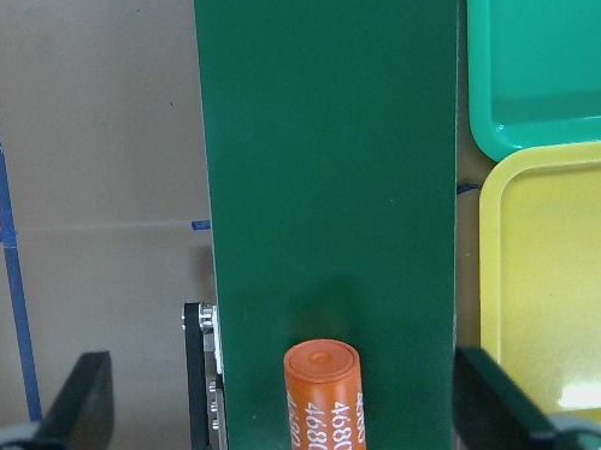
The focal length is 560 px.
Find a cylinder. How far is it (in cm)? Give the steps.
Location: (323, 374)
Endpoints: (287, 398), (362, 392)
Apparent span = √((362 − 287)² + (398 − 392)²) = 75 px
Real span ≈ 4.3 cm
Depth = focal length × real span / apparent span = 560 × 4.3 / 75 = 32.1 cm
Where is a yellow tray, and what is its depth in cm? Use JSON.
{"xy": [551, 202], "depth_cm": 40.3}
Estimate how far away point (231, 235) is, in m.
0.337
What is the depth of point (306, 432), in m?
0.319
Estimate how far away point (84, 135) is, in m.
0.399
